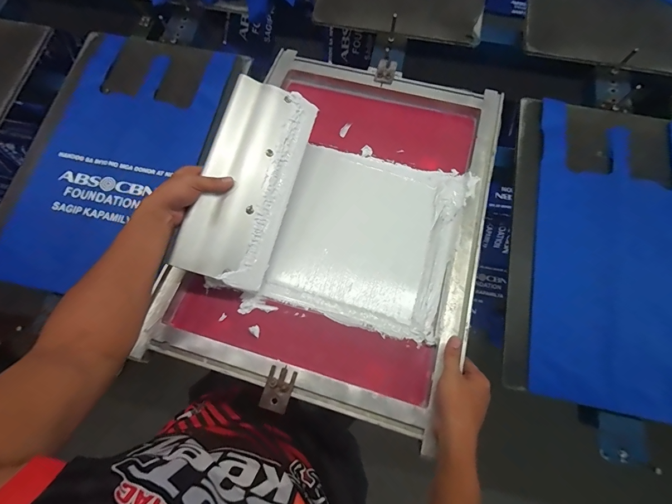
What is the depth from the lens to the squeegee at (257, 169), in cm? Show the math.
Edges: (280, 87), (210, 278)
Real size parallel to the image plane: about 33.2 cm
Apparent size = sqrt((280 - 210)^2 + (278 - 87)^2) = 203 px
Focal length: about 330 px
Depth = focal length * real size / apparent size = 330 * 33.2 / 203 = 54.0 cm
